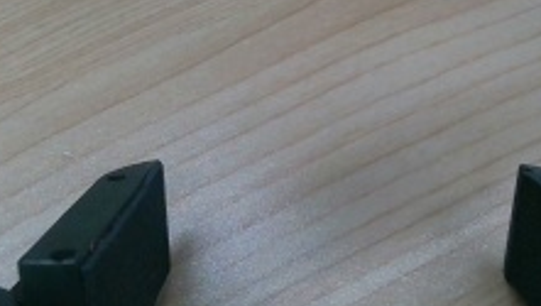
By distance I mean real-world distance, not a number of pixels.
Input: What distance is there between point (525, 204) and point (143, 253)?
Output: Roughly 6.0 cm in a straight line.
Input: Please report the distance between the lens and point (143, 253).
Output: About 8.3 cm from the camera.
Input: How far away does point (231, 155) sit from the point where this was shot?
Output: Point (231, 155) sits about 12.0 cm away.
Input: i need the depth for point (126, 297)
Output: Somewhere near 7.7 cm.
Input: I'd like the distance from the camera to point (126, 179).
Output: Around 8.7 cm.
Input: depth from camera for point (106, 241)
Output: Point (106, 241) sits about 7.1 cm away.
